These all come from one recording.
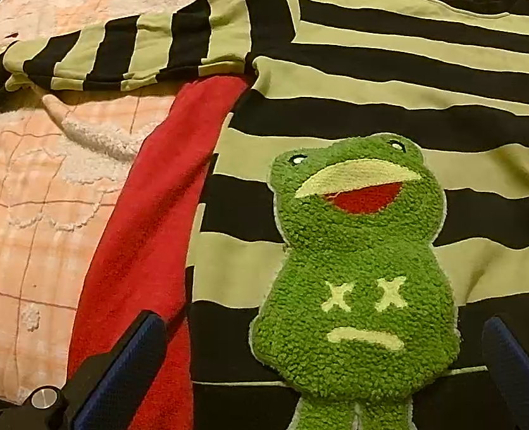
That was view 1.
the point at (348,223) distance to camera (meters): 0.220
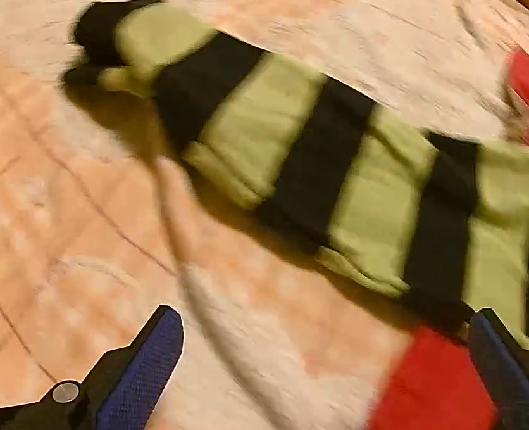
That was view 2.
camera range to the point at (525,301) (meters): 0.193
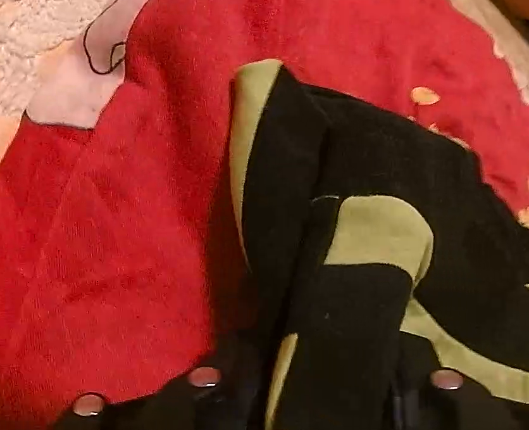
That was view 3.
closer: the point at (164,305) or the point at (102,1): point at (164,305)
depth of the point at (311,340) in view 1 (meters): 0.176
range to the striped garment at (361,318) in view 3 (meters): 0.079
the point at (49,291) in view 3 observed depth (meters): 0.093
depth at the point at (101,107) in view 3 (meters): 0.112
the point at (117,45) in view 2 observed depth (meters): 0.199
